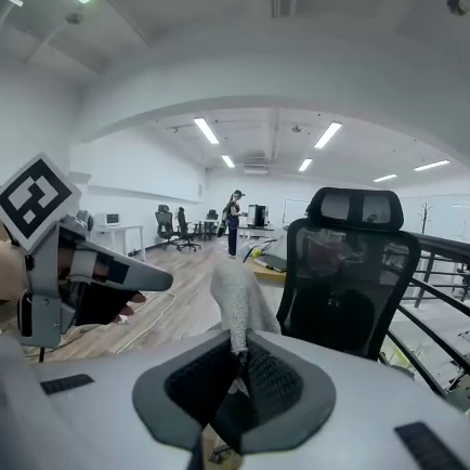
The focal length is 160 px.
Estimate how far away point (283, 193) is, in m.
5.42
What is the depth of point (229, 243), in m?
3.72
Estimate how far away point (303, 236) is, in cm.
66.8
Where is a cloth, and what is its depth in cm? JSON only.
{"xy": [237, 295], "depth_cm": 11.6}
